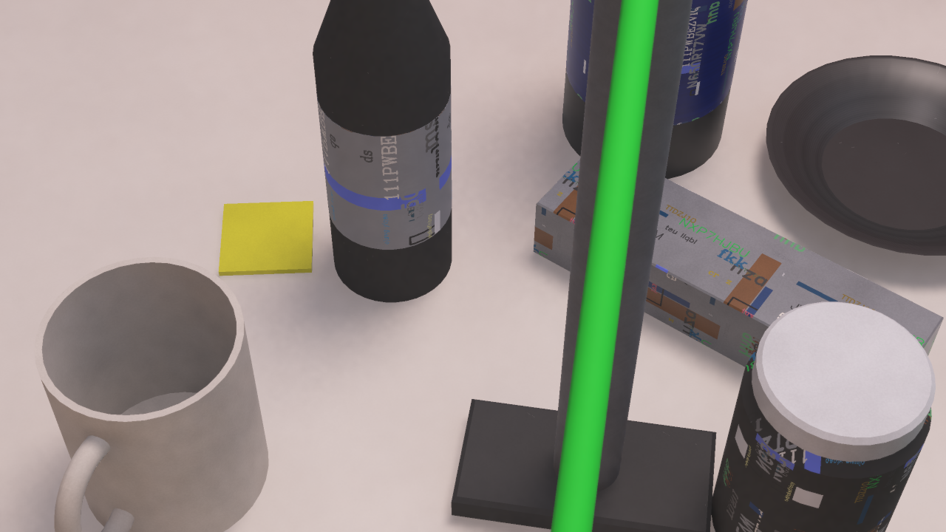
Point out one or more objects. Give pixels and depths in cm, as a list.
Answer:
- tile (267, 238): 73.9 cm

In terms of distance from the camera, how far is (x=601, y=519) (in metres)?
0.622

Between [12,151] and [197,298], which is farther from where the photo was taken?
[12,151]

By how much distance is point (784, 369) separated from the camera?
548 millimetres

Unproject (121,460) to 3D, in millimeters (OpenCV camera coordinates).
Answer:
(-139, 77, 575)

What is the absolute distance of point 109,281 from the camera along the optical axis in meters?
0.607

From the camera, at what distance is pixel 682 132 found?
2.454 feet

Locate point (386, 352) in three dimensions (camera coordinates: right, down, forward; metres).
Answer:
(-0.042, 0.041, 0.697)

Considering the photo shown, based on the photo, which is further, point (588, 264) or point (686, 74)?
point (686, 74)

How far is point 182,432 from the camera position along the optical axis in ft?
1.863

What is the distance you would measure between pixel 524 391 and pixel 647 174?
0.734 ft

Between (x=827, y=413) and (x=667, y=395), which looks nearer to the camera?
(x=827, y=413)

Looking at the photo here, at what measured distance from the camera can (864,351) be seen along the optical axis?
0.554 metres

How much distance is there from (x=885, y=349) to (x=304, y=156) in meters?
0.349

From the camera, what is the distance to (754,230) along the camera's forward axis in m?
0.699

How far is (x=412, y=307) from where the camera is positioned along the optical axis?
715 mm

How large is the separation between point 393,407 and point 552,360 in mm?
80

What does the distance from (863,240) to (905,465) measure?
7.61 inches
